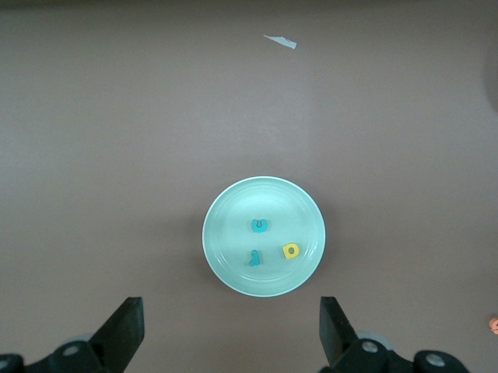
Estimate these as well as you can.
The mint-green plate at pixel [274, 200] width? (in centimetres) Around 19.6 cm
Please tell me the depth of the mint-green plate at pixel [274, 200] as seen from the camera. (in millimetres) Around 499 mm
